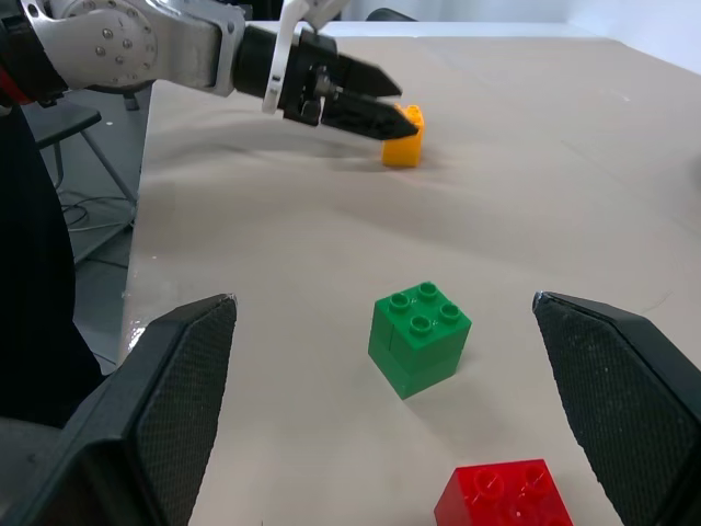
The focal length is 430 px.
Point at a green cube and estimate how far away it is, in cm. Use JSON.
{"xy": [420, 339], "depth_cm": 17.5}
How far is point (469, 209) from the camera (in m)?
0.309
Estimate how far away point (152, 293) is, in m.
0.238
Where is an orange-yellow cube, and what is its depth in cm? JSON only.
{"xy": [404, 148], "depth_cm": 34.3}
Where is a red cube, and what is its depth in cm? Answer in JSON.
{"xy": [505, 495], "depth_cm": 12.9}
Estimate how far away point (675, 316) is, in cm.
23.6
